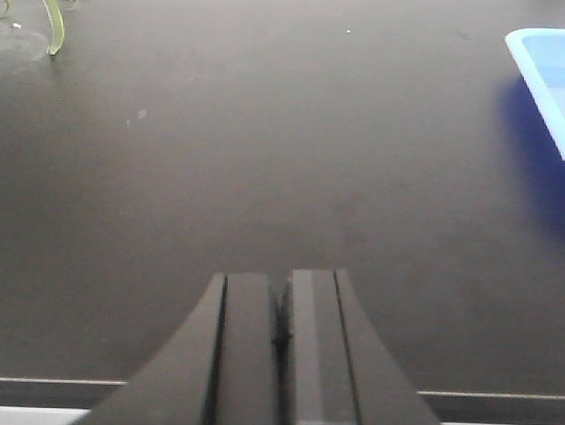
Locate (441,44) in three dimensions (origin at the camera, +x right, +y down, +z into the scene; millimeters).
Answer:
(167, -176, 538)

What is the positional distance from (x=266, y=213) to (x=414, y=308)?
0.111m

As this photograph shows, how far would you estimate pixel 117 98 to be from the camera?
45.9cm

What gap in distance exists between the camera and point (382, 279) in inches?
11.43

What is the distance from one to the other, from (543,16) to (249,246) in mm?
495

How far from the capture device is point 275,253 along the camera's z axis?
308mm

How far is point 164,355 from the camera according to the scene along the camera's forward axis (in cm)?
8.6

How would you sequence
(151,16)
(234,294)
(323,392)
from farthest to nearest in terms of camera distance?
(151,16)
(234,294)
(323,392)

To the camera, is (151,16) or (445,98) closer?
(445,98)

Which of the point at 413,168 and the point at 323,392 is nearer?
the point at 323,392

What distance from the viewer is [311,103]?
44.8 cm

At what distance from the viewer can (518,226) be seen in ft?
1.054

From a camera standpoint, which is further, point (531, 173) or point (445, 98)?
point (445, 98)

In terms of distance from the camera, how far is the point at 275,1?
2.152ft

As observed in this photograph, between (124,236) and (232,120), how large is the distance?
0.150 metres

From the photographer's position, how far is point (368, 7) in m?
0.633

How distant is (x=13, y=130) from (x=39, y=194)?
97mm

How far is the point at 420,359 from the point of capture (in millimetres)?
254

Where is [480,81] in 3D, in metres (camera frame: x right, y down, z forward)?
(0.180, -0.119, 0.469)

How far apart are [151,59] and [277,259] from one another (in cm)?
31.4

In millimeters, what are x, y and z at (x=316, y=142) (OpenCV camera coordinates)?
(26, -54, 399)

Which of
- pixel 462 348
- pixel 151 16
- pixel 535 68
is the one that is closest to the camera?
pixel 462 348

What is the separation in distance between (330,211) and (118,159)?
16.5 cm
